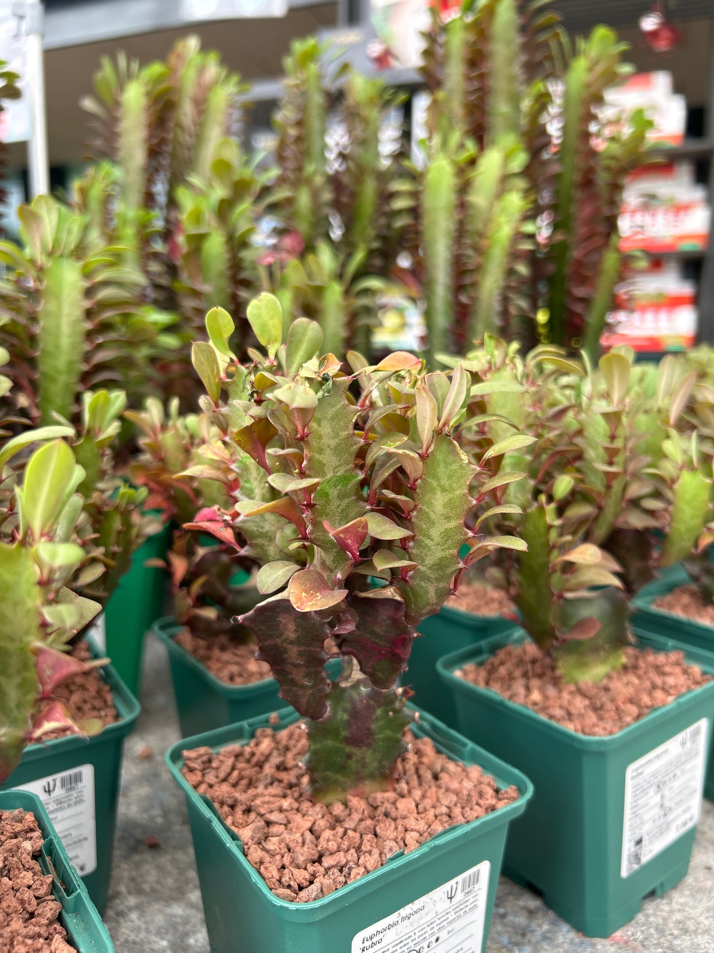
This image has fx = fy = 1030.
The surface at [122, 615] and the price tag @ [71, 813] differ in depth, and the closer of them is the price tag @ [71, 813].
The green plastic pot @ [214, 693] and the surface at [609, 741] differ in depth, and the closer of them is the surface at [609, 741].
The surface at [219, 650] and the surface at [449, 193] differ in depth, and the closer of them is the surface at [219, 650].
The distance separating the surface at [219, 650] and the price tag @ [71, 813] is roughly 12.5 cm.
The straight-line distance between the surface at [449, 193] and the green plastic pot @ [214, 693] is 33.3 cm.
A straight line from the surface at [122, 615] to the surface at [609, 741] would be 30.3 cm long.
